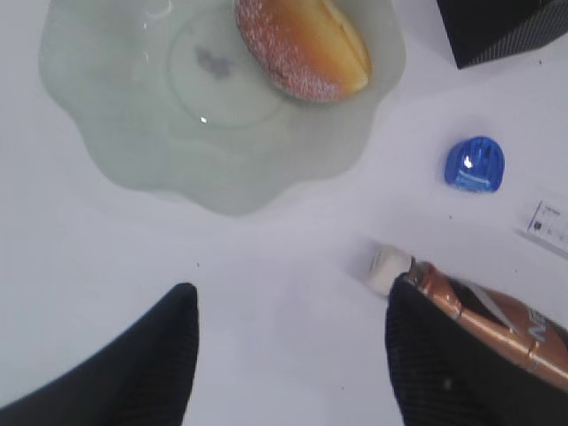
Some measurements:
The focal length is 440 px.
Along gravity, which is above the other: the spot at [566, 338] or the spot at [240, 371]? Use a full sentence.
Of the spot at [566, 338] and the spot at [240, 371], the spot at [566, 338] is higher.
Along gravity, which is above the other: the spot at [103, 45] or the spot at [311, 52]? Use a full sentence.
The one that's higher is the spot at [311, 52].
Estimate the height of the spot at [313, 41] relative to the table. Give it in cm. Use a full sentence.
Measured up from the table, the spot at [313, 41] is at 6.8 cm.
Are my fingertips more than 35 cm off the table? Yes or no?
no
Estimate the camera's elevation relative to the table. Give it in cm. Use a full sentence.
The lens's height over the table is 31.2 cm.
